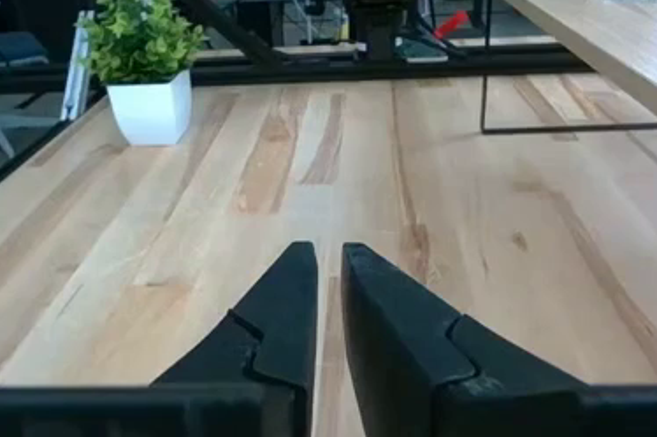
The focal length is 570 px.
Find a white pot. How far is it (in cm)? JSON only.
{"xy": [150, 106], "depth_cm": 56.2}
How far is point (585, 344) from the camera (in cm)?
30.8
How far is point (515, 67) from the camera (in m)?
0.699
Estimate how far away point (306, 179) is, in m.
0.497
